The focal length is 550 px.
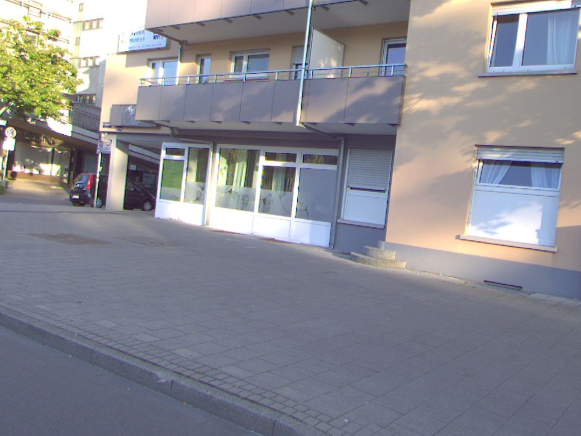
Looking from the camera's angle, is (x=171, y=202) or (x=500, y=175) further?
(x=171, y=202)

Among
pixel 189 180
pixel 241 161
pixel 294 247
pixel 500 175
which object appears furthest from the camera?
pixel 189 180

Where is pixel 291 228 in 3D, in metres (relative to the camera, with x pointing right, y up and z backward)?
(0.07, -0.29, -15.97)

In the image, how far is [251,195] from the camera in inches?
674

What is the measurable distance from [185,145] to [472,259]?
11.5 meters

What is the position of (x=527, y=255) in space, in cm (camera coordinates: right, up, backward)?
(449, -69, -998)

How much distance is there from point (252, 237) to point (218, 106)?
12.0ft

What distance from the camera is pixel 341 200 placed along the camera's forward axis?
1459 cm

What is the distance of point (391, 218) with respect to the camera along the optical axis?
1194 cm

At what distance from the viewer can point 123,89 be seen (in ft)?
69.7

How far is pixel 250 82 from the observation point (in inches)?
669

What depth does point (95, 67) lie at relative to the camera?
182 feet

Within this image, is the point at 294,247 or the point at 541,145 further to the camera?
the point at 294,247

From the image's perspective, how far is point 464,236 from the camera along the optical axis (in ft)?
35.5

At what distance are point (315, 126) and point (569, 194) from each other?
637cm

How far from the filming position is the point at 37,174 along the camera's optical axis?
50.6 meters

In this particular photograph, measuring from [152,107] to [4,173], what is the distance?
31719 mm

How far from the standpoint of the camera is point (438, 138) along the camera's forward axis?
1126cm

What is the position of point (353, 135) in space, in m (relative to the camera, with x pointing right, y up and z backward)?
(1.67, 2.08, -14.39)

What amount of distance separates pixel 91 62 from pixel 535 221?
54.0 meters

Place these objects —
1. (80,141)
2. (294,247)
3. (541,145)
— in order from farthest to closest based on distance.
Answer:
(80,141), (294,247), (541,145)

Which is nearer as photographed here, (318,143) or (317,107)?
(317,107)

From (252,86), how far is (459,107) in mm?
5907
